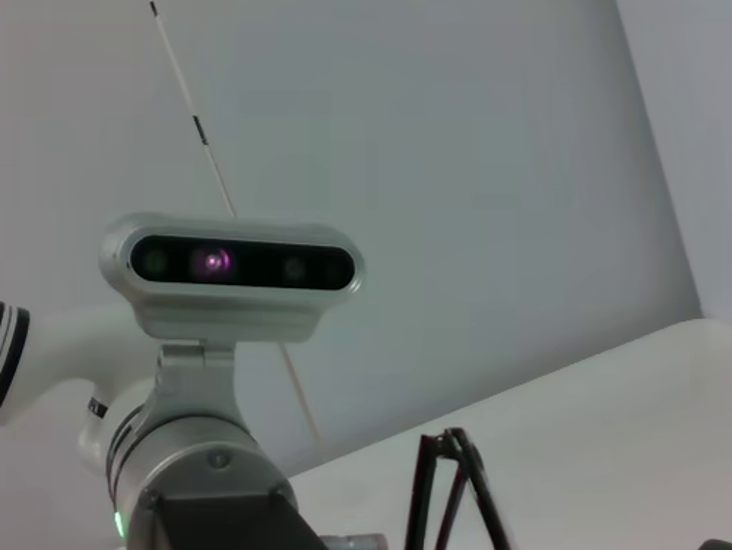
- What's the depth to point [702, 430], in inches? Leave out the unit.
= 24.2
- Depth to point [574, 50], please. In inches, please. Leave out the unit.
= 28.0
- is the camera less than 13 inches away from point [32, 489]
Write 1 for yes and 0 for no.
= 0
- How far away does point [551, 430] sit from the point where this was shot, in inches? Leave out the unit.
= 26.6
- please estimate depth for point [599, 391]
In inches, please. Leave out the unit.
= 28.4
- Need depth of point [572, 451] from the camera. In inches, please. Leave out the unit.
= 25.1
